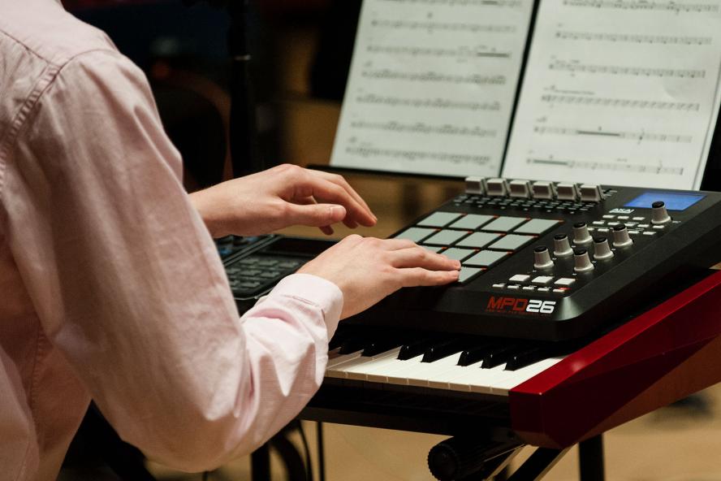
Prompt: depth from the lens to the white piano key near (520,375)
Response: 166 cm

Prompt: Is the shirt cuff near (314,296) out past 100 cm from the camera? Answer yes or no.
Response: Yes

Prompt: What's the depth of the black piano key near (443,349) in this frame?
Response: 176 cm

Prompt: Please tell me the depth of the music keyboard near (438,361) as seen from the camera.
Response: 174 cm

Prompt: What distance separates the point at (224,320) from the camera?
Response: 152 cm

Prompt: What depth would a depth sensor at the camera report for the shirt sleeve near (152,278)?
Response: 148 cm

